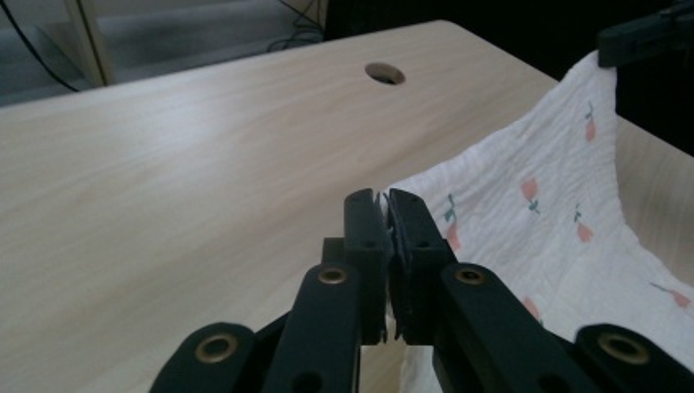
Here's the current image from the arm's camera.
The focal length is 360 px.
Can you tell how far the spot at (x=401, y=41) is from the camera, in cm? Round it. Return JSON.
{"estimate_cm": 48}
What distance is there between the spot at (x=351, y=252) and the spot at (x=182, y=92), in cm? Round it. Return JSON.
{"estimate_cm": 29}
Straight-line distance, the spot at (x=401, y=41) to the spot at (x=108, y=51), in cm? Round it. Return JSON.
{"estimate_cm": 138}
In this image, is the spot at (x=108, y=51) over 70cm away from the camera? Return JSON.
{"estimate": true}
